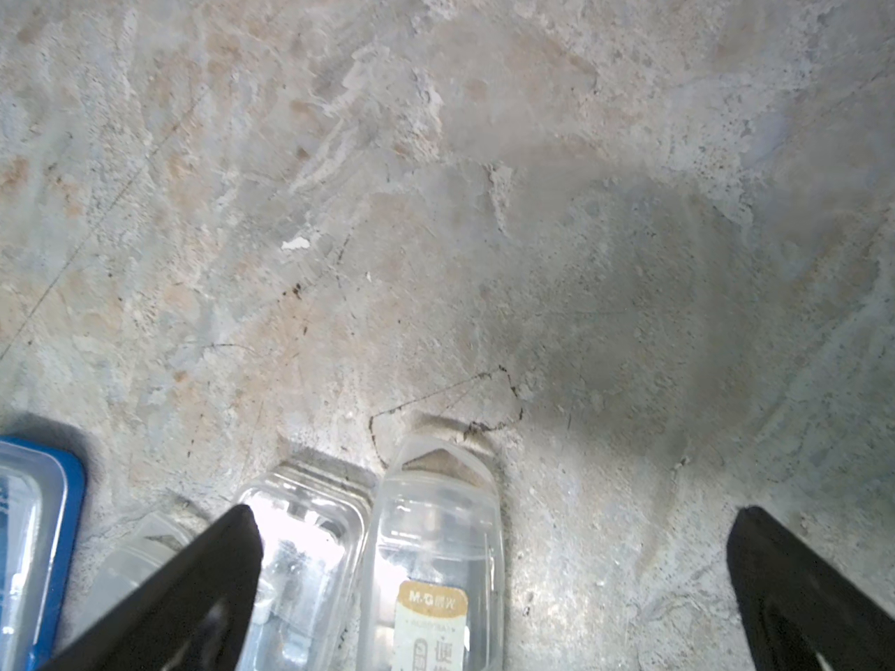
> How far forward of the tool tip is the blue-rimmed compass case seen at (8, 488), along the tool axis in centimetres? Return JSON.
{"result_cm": 5.7}
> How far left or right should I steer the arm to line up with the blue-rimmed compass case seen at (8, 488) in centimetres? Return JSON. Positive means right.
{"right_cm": -17.7}
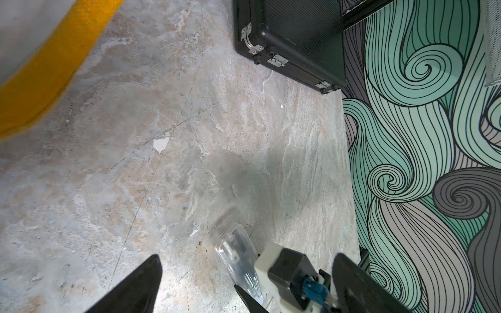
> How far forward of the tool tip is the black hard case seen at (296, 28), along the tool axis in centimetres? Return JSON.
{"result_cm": 30.2}
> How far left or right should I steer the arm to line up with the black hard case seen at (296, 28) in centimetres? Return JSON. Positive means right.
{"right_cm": 8.5}
